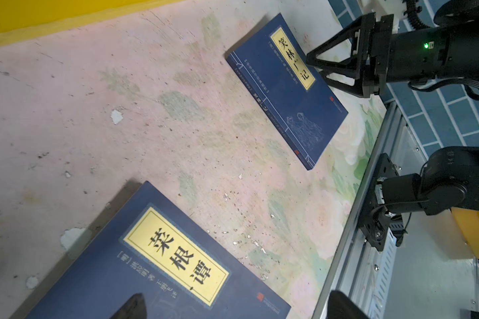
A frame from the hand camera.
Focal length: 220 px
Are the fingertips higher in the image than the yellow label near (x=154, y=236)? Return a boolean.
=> False
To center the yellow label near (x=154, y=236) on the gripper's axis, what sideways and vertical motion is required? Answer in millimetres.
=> Left by 64 mm, then down by 37 mm
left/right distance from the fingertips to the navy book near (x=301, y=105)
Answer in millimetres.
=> Right by 102 mm
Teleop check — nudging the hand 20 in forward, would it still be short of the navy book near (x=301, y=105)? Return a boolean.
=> False
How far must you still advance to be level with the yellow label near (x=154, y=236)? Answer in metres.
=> Roughly 0.080 m
